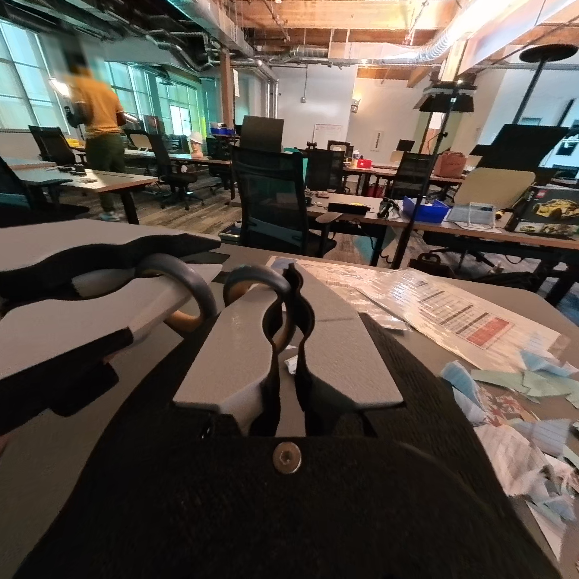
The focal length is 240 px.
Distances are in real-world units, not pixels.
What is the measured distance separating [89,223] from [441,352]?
41.8cm

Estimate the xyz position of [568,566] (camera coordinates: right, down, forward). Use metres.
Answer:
(0.203, 0.202, 0.177)

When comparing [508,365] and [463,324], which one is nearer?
[508,365]

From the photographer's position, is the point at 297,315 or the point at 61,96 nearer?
the point at 297,315

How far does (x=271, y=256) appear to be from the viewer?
0.608 metres

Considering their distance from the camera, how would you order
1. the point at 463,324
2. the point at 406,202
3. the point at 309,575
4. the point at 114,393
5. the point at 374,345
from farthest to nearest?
1. the point at 406,202
2. the point at 463,324
3. the point at 114,393
4. the point at 374,345
5. the point at 309,575

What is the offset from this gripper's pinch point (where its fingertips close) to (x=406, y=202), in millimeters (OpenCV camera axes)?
(826, -600, 1559)

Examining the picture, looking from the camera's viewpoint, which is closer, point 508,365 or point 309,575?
point 309,575

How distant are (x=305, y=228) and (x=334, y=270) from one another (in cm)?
77.8

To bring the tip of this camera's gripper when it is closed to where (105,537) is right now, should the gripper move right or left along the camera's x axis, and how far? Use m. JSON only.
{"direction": "left", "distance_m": 0.030}

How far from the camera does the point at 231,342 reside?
0.083m

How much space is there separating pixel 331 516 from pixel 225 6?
7.594 meters

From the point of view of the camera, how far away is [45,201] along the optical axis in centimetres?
193.9

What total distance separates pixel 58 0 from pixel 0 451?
7972 millimetres

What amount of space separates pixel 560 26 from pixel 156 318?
26.280 feet

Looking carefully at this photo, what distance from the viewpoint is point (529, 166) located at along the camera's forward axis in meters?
1.331

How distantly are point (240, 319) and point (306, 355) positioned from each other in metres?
0.031

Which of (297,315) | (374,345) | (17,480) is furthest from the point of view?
(17,480)

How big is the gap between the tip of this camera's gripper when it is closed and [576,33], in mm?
8392

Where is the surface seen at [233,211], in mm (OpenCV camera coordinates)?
(-933, -1298, 4030)

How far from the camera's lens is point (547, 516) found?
0.201 m

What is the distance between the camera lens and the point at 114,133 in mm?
2722

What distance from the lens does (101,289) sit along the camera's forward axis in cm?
12.8

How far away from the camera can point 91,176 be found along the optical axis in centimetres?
230.4

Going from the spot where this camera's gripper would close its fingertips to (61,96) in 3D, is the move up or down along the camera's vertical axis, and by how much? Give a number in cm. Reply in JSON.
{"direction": "up", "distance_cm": 393.8}

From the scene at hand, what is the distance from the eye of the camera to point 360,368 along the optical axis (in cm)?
7.4

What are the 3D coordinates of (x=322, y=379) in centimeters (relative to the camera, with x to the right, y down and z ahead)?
(1.0, 2.6, 7.0)
